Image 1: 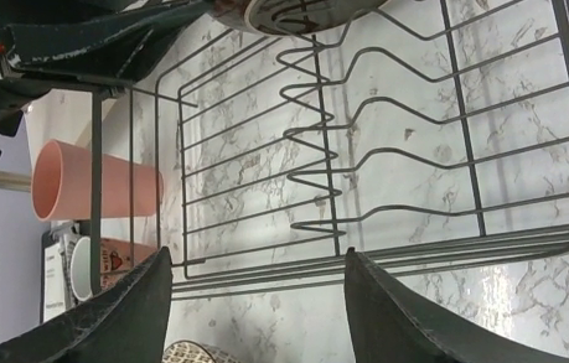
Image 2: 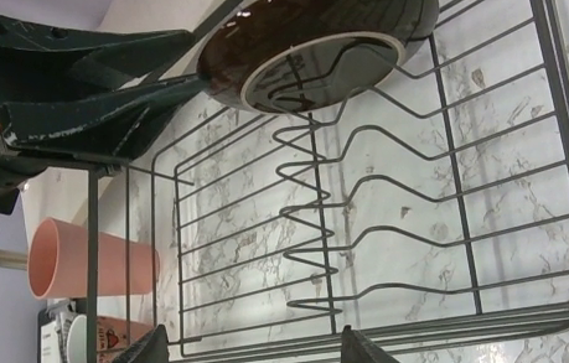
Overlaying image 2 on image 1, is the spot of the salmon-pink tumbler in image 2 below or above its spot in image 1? Below
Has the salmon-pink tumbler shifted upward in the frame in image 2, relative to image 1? No
